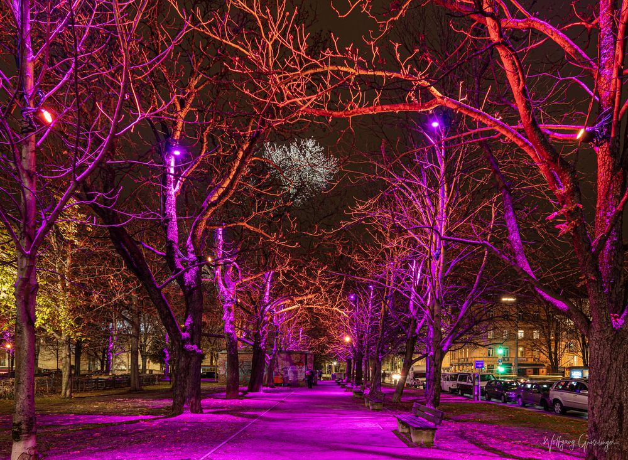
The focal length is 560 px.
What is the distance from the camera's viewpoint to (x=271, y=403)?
961 inches

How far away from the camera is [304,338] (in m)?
69.4

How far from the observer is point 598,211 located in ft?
24.7

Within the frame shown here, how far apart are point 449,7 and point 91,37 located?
8.93 m

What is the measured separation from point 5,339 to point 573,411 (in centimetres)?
2738

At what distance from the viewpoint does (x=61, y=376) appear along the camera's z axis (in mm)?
36344

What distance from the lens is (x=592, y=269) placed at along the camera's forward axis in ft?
23.5

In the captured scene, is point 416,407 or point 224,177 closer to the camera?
point 416,407

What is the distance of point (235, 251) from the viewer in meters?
20.1

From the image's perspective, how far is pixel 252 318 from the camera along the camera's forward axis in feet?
105

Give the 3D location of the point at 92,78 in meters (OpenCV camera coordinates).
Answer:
(-5.17, -3.53, 12.95)

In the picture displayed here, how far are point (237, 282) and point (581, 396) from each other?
16.8 metres

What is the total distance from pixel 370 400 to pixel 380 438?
33.4 ft

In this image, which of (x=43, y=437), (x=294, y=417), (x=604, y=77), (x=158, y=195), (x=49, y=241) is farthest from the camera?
(x=49, y=241)

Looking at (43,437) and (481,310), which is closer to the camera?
(43,437)

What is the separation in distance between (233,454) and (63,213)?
479 inches

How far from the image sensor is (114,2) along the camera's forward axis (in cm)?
651

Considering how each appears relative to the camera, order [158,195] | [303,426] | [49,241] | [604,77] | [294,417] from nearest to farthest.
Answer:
[604,77], [303,426], [294,417], [158,195], [49,241]

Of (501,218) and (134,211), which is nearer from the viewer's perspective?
(501,218)

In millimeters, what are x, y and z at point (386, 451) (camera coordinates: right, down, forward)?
(1341, 4098, 10273)

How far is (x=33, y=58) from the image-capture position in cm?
866

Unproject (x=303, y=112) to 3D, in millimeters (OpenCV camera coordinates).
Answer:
(-151, -1719, 8094)

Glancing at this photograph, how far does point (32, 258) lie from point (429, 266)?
44.4 ft
